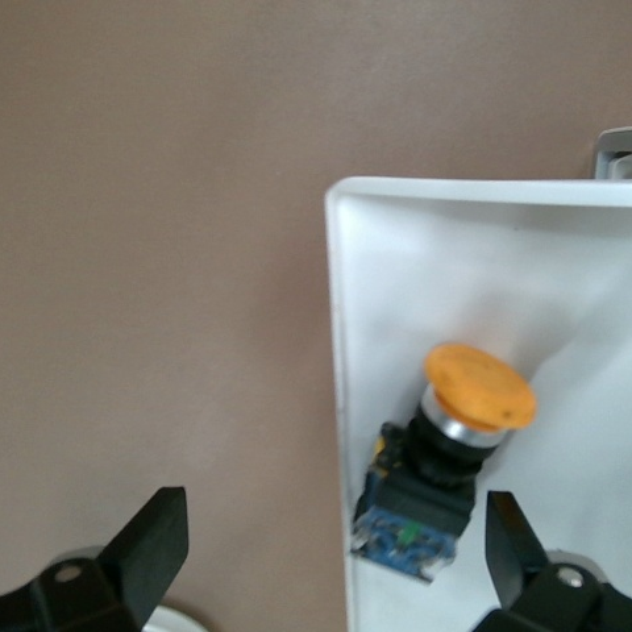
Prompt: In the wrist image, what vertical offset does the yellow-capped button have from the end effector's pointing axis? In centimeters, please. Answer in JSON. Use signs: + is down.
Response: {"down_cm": -3.9}

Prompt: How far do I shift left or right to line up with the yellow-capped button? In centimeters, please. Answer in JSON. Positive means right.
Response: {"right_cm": 4.3}

